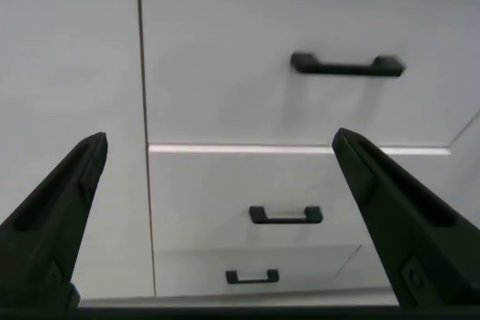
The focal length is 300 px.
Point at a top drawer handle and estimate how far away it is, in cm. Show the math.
Location: (347, 69)
Opposite edges: (290, 62), (405, 66)
Span in the image = sqrt((405 - 290)**2 + (66 - 62)**2) = 115 px
Real span ~ 11.6 cm
Distance from the camera = focal length * real span / span in the image = 300 * 11.6 / 115 = 30.3 cm
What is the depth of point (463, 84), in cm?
32.7
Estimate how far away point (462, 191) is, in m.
0.45
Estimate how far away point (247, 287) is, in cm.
61.4
